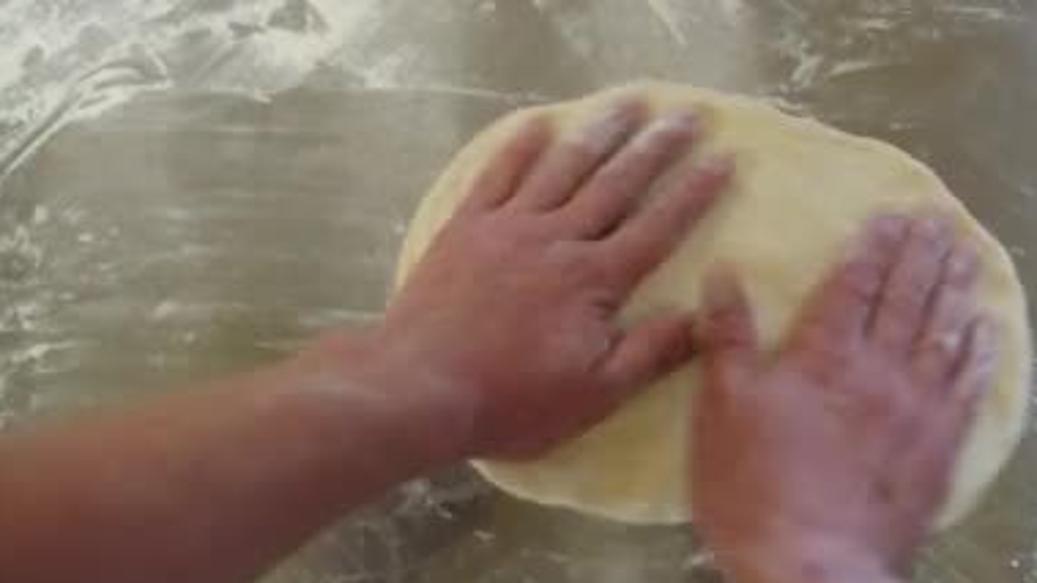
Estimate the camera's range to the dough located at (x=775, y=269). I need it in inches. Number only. 31.3
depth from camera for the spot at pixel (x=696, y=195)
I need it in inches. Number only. 31.2
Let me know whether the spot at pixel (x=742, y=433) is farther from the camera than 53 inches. No.
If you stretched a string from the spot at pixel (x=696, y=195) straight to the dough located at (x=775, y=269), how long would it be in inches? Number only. 2.0
